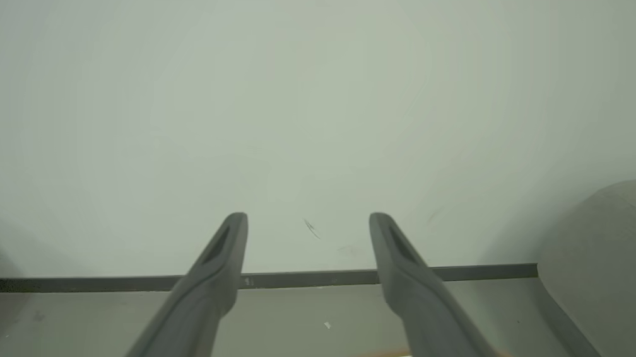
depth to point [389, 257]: 87 millimetres
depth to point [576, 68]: 482 millimetres
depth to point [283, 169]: 575 millimetres
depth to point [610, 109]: 519 millimetres
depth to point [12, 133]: 523 millimetres
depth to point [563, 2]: 431 millimetres
